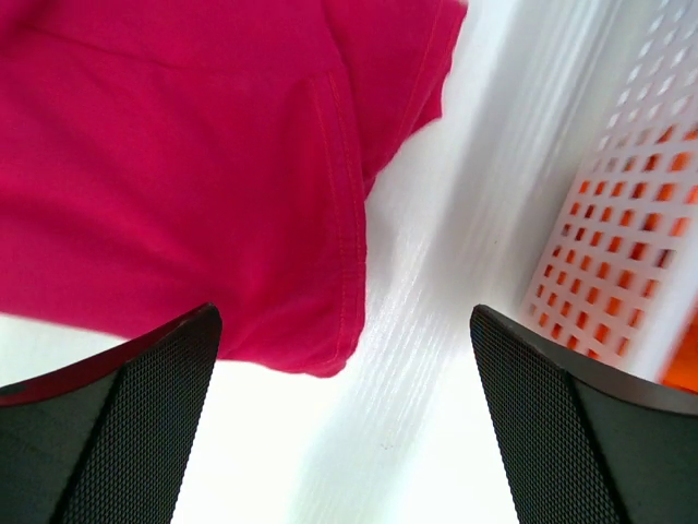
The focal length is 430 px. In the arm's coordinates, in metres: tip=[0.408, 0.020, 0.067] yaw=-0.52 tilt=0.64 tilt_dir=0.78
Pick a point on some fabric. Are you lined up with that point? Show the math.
Fabric: pixel (194, 152)
Where the gripper would land if lowered vertically: (320, 266)
Error right in the picture ≈ -0.051 m
Error up in the picture ≈ 0.054 m
Picture right, in the arm's axes = (cos(yaw), sin(yaw)) = (cos(-0.52), sin(-0.52)) = (0.868, -0.497)
Picture up, in the arm's axes = (-sin(yaw), cos(yaw)) = (0.497, 0.868)
Move = error right × picture right + error up × picture up = -0.051 × (0.868, -0.497) + 0.054 × (0.497, 0.868) = (-0.017, 0.072) m
Goal = tip + move = (0.408, 0.020) + (-0.017, 0.072) = (0.391, 0.092) m
Distance to move = √((-0.017)² + 0.072²) = 0.074 m
Lined up (within 0.02 m)? 0.074 ≥ 0.02, so no
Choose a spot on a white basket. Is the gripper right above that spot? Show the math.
White basket: pixel (612, 294)
Where the gripper would land if lowered vertically: (320, 266)
Error right in the picture ≈ 0.095 m
Error up in the picture ≈ 0.006 m (as if seen from straight overhead; perspective puts the point's pixel below the landing spot)
Picture right, in the arm's axes = (cos(yaw), sin(yaw)) = (cos(-0.52), sin(-0.52)) = (0.868, -0.497)
Picture up, in the arm's axes = (-sin(yaw), cos(yaw)) = (0.497, 0.868)
Move = error right × picture right + error up × picture up = 0.095 × (0.868, -0.497) + 0.006 × (0.497, 0.868) = (0.085, -0.042) m
Goal = tip + move = (0.408, 0.020) + (0.085, -0.042) = (0.493, -0.022) m
Distance to move = √(0.085² + (-0.042)²) = 0.095 m
Lined up (within 0.02 m)? 0.095 ≥ 0.02, so no
